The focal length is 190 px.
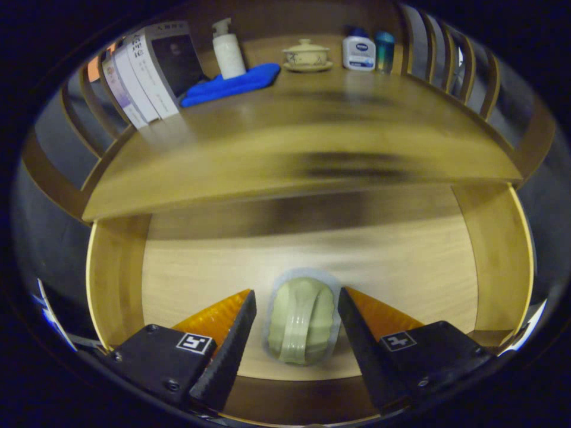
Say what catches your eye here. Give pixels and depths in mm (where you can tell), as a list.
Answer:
- countertop (299, 148): 119 mm
- light green cup (302, 321)
- blue-green can (385, 50)
- wooden drawer (118, 280)
- blue cloth (231, 84): 203 mm
- lidded tea bowl (306, 56)

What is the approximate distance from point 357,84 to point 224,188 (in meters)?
0.23

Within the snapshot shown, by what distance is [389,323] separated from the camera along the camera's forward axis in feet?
0.25

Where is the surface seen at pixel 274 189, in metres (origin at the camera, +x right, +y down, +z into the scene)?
(-0.006, -0.016, 0.108)

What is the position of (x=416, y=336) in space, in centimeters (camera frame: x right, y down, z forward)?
(5.8, 6.4, 5.2)

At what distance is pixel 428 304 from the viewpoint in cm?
14.2

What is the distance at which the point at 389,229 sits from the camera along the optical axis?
0.644 ft

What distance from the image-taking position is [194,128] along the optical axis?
164 millimetres

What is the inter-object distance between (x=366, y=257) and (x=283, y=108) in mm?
192

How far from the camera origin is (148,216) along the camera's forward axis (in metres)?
0.26

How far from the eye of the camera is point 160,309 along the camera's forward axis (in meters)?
0.19

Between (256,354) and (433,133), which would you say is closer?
(433,133)

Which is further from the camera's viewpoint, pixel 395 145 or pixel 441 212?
pixel 441 212

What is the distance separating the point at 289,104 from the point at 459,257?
285 mm

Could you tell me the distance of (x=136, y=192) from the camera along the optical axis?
129 mm

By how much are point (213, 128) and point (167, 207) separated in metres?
0.09

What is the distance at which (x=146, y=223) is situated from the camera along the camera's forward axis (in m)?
0.25
